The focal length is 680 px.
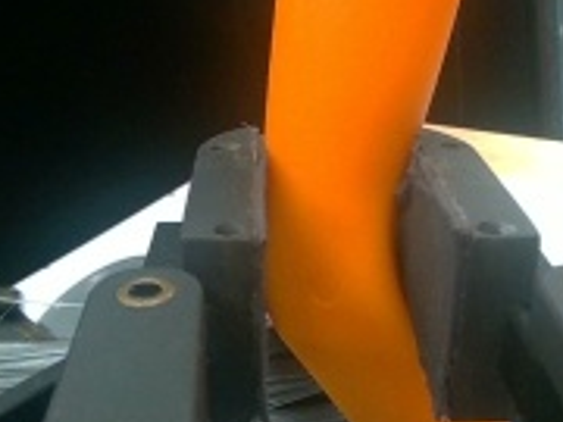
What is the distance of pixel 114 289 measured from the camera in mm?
72

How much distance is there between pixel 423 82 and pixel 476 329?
32mm

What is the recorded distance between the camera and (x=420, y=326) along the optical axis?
0.297 feet

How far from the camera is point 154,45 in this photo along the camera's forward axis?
1.150 metres

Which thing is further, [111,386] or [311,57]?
[311,57]

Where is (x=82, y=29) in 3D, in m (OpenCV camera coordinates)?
(-0.314, -0.287, 1.066)

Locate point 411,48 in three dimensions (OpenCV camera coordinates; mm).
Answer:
(16, -20, 85)

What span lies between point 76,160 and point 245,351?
1.075 metres

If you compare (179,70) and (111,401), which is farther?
(179,70)

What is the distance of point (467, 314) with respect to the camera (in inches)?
3.07

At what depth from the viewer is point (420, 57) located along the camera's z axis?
0.282 feet

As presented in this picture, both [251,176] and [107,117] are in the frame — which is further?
[107,117]

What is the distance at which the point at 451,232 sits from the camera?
7.7 centimetres

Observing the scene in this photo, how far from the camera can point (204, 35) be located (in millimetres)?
1211

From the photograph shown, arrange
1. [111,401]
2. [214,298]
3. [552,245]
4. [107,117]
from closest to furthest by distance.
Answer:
[111,401] < [214,298] < [552,245] < [107,117]

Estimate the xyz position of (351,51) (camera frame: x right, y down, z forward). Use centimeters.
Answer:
(0.9, -2.0, 8.4)

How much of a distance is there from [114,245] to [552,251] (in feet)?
1.024

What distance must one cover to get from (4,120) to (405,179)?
1.029 meters

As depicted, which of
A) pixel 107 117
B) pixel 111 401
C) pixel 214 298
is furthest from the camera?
pixel 107 117

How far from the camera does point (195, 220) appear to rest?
79 mm

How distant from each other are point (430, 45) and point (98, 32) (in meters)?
1.079

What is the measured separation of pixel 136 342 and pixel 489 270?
0.039 metres

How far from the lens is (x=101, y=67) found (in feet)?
3.594
